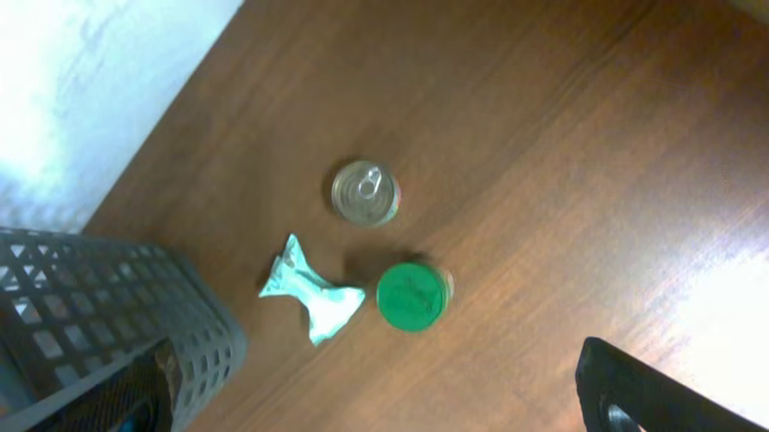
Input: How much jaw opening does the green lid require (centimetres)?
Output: 6.7
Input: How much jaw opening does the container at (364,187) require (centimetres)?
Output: 8.0
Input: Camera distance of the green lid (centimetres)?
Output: 37.2
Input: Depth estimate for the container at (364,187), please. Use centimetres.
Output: 44.4
